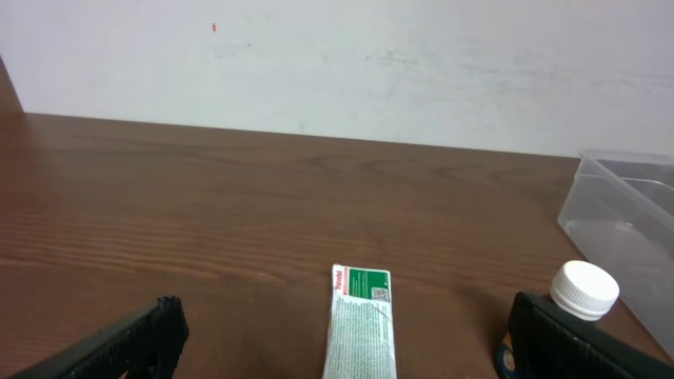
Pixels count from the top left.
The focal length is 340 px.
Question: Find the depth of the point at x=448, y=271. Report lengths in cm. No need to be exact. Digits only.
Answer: 35

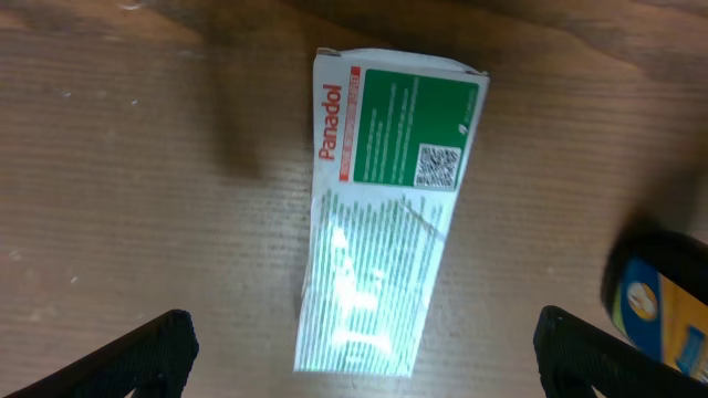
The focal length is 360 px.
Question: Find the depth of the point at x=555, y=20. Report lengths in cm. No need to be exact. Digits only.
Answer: 13

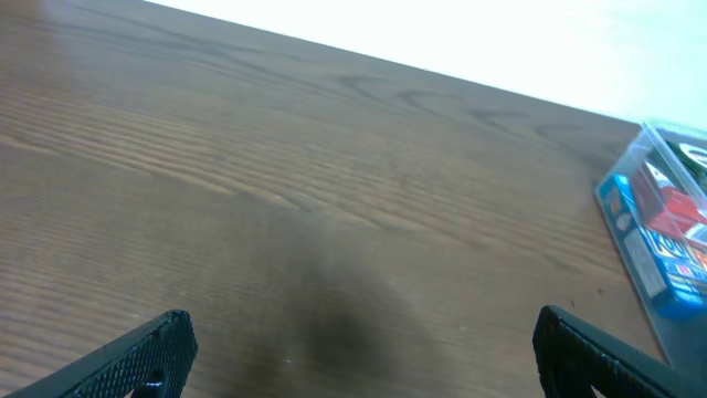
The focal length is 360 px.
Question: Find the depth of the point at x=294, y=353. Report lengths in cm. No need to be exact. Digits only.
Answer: 25

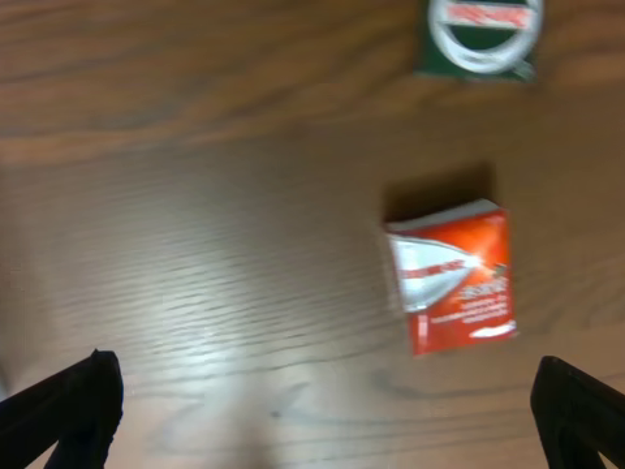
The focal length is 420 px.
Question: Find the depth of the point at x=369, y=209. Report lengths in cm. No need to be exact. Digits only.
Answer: 27

